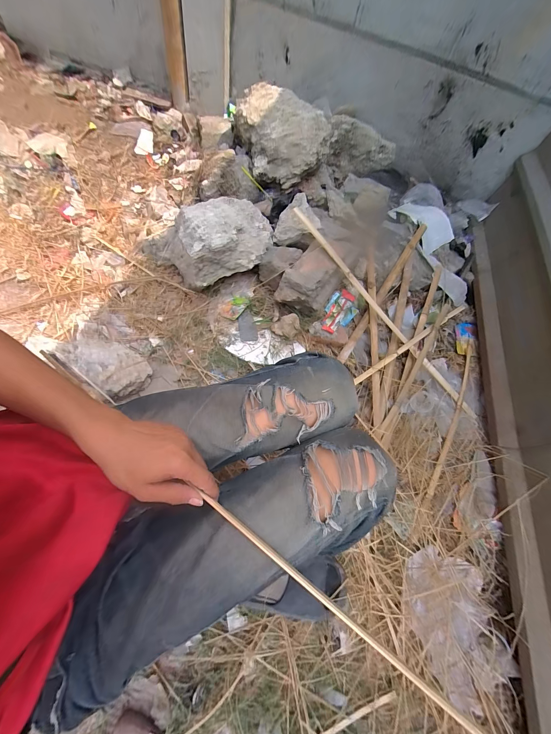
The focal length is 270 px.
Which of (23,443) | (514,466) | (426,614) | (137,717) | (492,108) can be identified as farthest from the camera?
(492,108)

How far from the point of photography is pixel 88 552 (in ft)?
0.962

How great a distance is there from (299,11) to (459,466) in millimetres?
1772

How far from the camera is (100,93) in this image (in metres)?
1.170

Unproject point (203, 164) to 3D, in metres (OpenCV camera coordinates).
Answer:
(-0.292, -0.826, 1.100)

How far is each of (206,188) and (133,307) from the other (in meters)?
0.515

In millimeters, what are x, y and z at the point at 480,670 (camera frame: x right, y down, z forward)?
(462, 685, 608)

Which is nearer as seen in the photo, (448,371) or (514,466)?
(514,466)

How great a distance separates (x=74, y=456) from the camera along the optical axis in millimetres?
364

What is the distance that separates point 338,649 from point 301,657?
86mm

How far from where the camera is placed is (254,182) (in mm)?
1048

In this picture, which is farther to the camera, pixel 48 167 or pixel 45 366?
pixel 48 167

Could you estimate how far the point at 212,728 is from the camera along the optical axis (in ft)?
1.701

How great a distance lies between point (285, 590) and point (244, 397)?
51.8 centimetres

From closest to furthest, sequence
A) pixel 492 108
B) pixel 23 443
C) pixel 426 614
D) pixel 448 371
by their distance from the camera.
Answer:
pixel 23 443 → pixel 426 614 → pixel 448 371 → pixel 492 108

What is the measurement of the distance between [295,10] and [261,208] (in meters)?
0.783

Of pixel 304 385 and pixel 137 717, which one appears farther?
pixel 137 717

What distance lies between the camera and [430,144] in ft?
3.879

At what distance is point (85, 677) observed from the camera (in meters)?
0.293

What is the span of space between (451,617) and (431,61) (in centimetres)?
174.9

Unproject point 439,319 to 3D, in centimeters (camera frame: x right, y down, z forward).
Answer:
(58.7, -16.9, 96.2)

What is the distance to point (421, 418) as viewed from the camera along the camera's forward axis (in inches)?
34.26

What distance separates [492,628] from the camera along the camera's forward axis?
0.621 m
